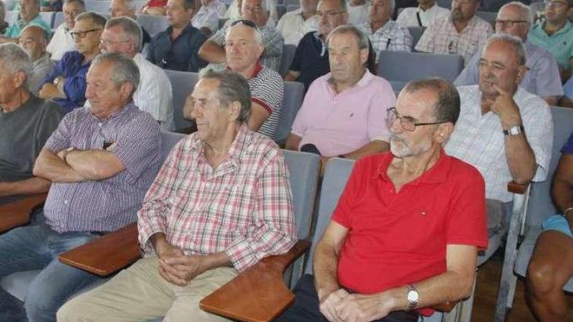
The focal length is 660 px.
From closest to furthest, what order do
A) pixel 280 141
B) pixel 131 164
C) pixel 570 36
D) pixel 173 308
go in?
pixel 173 308
pixel 131 164
pixel 280 141
pixel 570 36

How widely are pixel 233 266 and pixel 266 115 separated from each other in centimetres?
115

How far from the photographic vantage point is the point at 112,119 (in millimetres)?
2516

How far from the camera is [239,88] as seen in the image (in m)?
2.28

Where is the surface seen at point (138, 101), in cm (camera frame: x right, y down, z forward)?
(-76, -31, 333)

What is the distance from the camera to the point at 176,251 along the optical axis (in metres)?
2.17

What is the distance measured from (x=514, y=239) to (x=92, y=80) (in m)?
1.75

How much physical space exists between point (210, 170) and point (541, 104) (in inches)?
54.2

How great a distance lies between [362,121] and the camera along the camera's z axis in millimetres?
3027

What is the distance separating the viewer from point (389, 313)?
1.88m

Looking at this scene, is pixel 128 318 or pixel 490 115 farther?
pixel 490 115

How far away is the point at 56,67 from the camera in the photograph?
12.8ft

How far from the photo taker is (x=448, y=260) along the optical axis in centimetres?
186

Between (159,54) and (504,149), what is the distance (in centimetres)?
282

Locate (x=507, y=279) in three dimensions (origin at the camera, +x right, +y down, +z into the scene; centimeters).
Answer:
(88, 47, 267)

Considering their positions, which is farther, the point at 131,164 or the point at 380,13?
the point at 380,13

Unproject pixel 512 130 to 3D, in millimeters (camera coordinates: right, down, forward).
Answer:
(861, -116, 2536)

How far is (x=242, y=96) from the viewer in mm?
2283

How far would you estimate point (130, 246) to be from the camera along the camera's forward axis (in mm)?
2171

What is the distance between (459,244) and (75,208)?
1.40 meters

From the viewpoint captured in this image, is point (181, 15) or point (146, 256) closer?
point (146, 256)

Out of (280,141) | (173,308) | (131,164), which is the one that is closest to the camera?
(173,308)

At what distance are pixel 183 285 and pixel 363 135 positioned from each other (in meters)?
1.26
